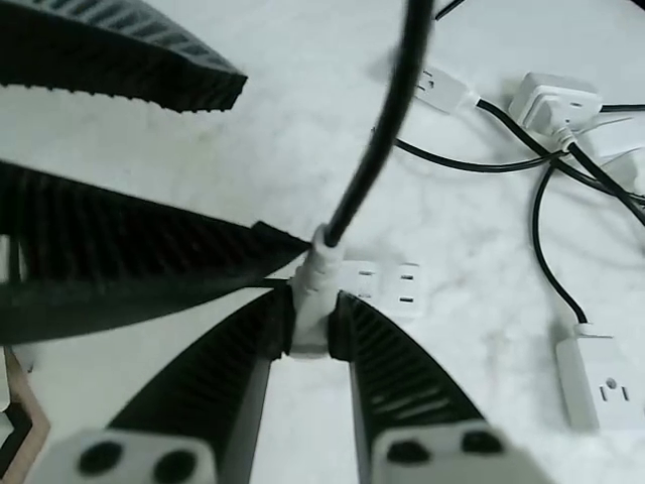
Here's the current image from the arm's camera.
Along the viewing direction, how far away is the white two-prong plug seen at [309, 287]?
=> around 12.3 cm
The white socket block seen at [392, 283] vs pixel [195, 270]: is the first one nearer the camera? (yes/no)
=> no
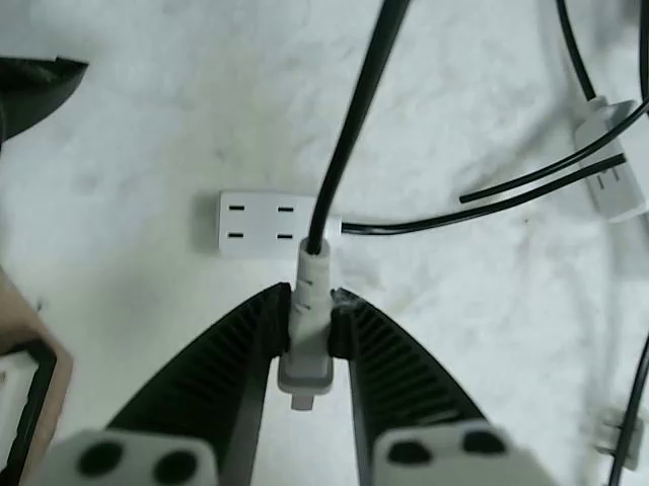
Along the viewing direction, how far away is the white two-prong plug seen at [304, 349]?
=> around 12.8 cm
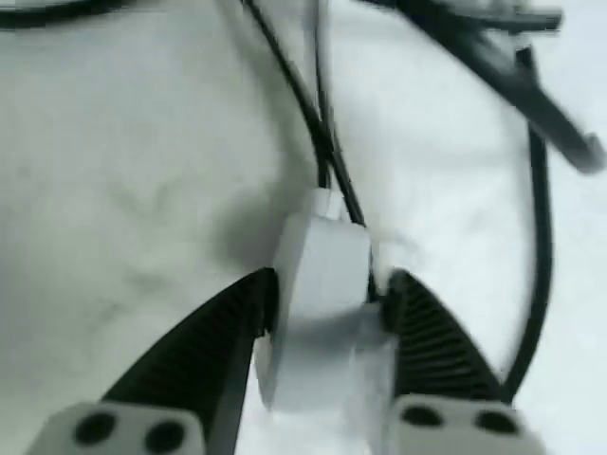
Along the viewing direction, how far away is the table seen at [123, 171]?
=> around 11.6 cm
